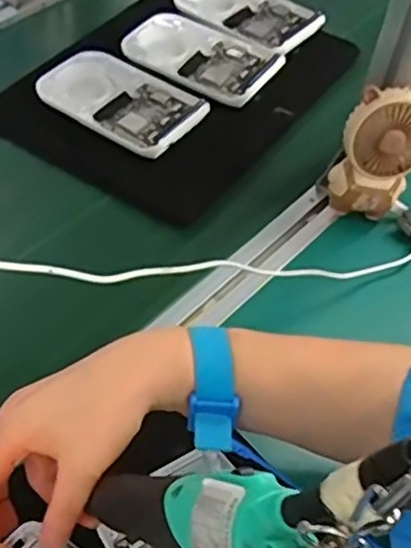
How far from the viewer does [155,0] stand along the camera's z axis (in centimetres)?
80.1

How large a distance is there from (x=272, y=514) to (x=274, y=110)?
0.52m

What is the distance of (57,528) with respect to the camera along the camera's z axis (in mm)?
350

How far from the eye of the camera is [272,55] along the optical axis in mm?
738

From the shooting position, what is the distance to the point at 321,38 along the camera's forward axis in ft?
2.54

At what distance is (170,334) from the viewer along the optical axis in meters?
0.36

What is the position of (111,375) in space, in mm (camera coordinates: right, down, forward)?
(-51, 55, 353)

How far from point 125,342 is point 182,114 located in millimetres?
361

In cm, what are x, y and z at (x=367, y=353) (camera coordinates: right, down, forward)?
(9.0, 4.5, 37.9)

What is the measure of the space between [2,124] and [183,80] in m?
0.18

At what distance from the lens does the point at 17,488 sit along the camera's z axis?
39.1cm

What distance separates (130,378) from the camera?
353 millimetres

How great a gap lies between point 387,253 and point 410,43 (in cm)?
16.3

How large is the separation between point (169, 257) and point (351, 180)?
0.17 meters

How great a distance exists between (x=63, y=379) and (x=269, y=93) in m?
0.44

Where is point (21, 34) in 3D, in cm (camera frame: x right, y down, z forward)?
(-22.2, -28.1, 84.1)

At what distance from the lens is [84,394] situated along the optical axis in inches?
13.83

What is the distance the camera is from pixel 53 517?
0.35 meters
